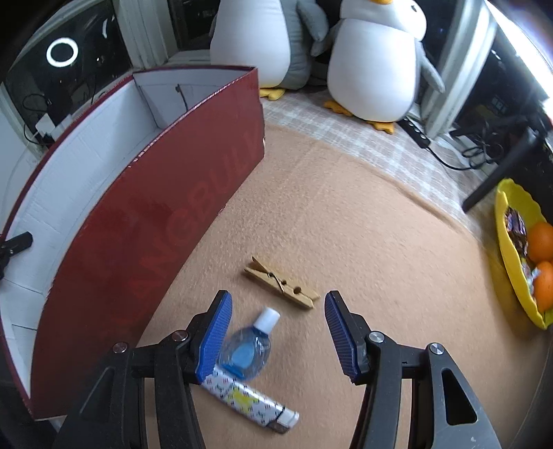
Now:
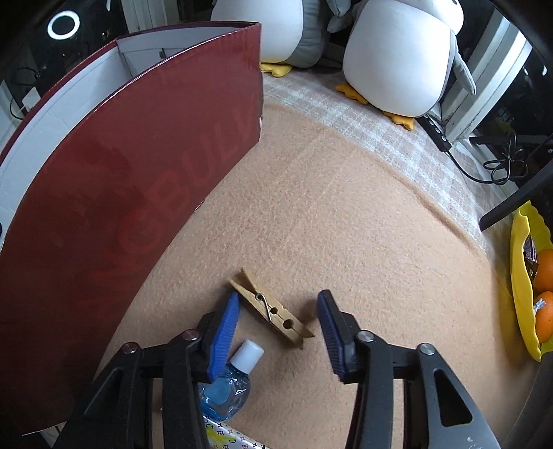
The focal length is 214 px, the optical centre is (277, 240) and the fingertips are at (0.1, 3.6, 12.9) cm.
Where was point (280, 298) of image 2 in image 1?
[290, 274]
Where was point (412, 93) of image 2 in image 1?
[387, 101]
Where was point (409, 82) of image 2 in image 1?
[383, 92]
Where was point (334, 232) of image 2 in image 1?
[328, 222]
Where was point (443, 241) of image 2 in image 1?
[426, 223]
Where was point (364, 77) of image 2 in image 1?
[346, 93]
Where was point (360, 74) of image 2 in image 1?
[342, 90]
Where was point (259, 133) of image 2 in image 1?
[263, 151]
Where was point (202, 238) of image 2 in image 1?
[226, 234]
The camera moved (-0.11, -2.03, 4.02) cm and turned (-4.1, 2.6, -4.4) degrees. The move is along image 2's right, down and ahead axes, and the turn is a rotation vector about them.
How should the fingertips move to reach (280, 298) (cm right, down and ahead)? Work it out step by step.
In image 1: (290, 274)
Lens distortion: small
With the camera's turn undone = (290, 274) rotated by (4.1, -2.6, 4.4) degrees = (278, 259)
Shift in y = 259 − 298 = -39 px
Pixels from centre = 259 − 240 = 19 px
Depth = (focal length × move down − pixels from centre × move ahead) / shift = (214 × (-2.03) − 19 × 4.02) / (-39) = (-434.42 − 76.38) / (-39) = -510.8 / (-39) = 13.1 cm
Right of the camera ≈ 0.2 cm
Down from the camera ≈ 3.7 cm
Offset = (right, down, depth) − fingertips = (0.2, 3.7, 13.1) − (0.1, 3.6, 12.9) = (0.1, 0.1, 0.2) cm
Would the fingertips close on that exact spot? yes
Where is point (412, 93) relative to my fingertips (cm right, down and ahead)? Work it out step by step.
In image 1: (387, 101)
Lens distortion: too large to triangulate
Depth by eye ≈ 14.8 cm
Right of the camera ≈ 14.0 cm
Down from the camera ≈ -15.3 cm
Offset = (right, down, depth) − fingertips = (14.0, -15.3, 14.8) − (0.1, 3.6, 12.9) = (13.9, -18.9, 1.9) cm
Would the fingertips close on that exact spot? no
